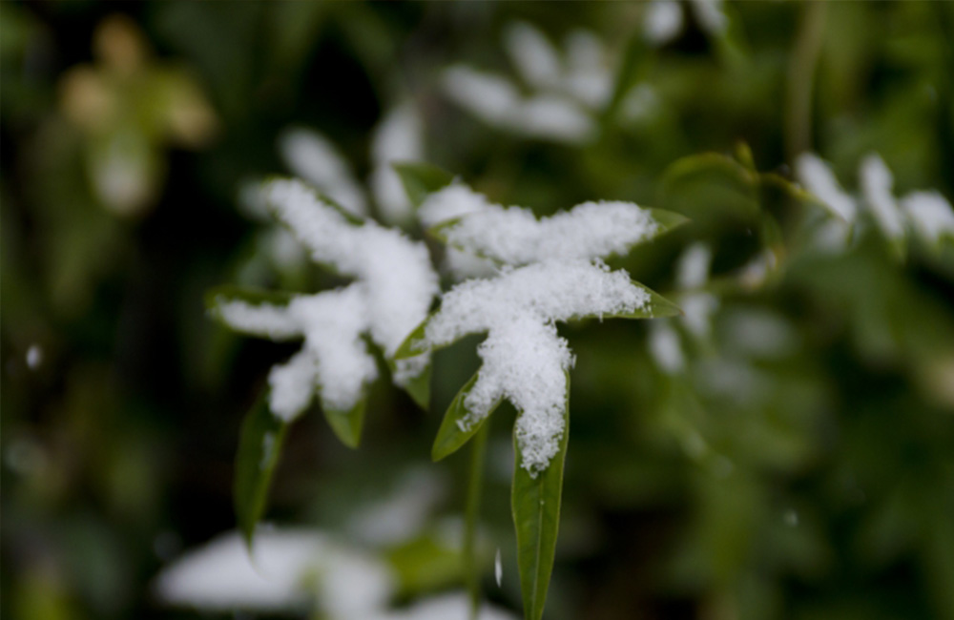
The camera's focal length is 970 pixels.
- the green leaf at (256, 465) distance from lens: 0.180 meters
